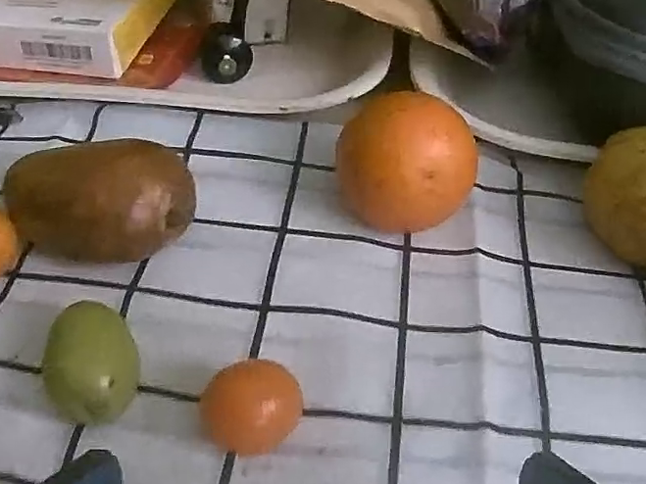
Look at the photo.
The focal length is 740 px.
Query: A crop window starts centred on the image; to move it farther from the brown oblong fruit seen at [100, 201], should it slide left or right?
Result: right
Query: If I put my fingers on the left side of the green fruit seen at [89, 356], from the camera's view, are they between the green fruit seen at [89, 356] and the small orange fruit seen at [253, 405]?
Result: no
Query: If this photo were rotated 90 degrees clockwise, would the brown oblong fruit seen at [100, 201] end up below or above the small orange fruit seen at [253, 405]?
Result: above
